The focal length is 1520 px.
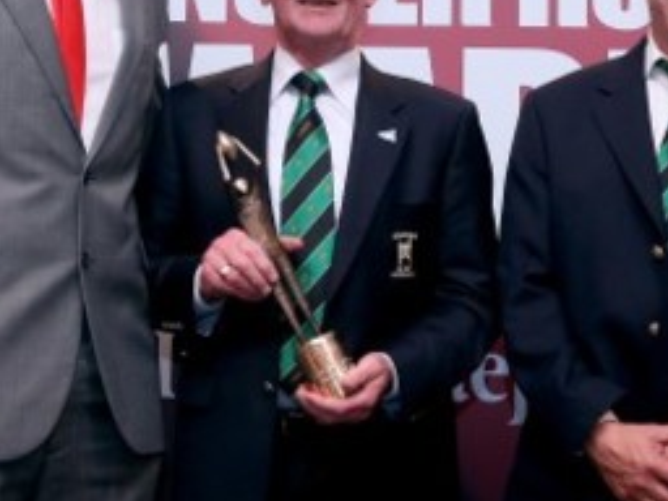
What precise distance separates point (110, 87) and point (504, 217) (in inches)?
26.9

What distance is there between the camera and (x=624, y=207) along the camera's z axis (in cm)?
246

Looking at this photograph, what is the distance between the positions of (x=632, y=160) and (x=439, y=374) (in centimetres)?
47

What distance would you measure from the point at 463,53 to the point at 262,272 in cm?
115

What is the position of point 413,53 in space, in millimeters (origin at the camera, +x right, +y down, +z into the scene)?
(176, -435, 3358)

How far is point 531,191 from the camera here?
254cm

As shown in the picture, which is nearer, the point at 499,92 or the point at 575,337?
the point at 575,337

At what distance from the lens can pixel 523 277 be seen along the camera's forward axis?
2.49 meters

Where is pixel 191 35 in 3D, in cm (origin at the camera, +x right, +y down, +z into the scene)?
(-31, -47, 340)

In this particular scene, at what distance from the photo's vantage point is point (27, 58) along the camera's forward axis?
7.99ft

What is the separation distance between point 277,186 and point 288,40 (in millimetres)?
265

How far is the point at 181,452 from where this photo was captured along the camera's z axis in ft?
8.39

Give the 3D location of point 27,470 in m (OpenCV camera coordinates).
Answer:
(-0.47, 0.34, 2.44)

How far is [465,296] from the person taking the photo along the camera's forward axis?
8.44 ft

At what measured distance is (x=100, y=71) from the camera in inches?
99.8

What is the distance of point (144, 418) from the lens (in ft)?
8.28

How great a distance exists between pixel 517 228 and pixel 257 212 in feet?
1.46

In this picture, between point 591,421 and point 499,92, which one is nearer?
point 591,421

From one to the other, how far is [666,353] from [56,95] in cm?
105

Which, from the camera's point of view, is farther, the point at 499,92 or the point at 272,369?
the point at 499,92

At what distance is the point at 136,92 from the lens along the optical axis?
8.44 ft
